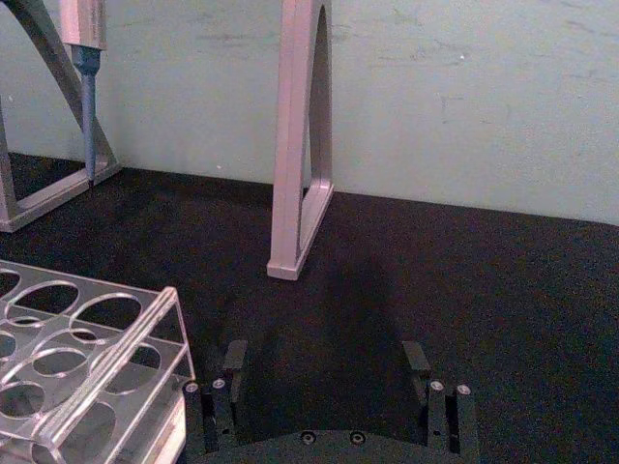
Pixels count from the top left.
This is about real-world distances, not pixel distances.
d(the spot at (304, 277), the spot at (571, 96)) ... 11.9 in.
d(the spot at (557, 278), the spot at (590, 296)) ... 1.0 in.
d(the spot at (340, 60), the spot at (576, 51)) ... 8.3 in.
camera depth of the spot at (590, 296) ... 11.7 in.
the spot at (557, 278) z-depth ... 12.4 in.
